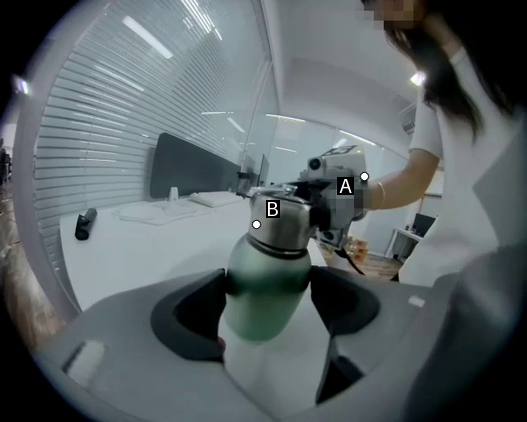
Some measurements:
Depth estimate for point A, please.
5.1 inches
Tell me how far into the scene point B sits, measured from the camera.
3.5 inches
